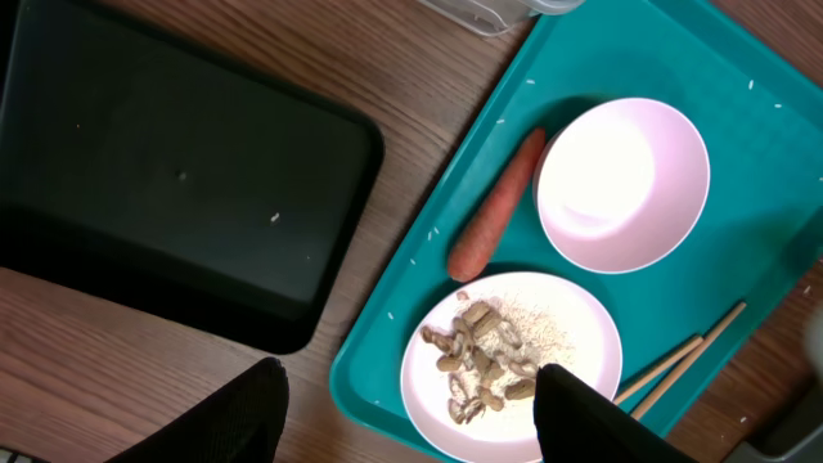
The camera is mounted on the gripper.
The gripper's vertical error to the teal tray at column 664, row 50, expressed in its own frame, is 5.8 cm up.
The forward offset of the carrot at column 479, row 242 from the gripper's fingertips along the gripper's pointing direction is 20.4 cm.
Horizontally, the teal tray at column 664, row 50 is offset from the gripper to the right.
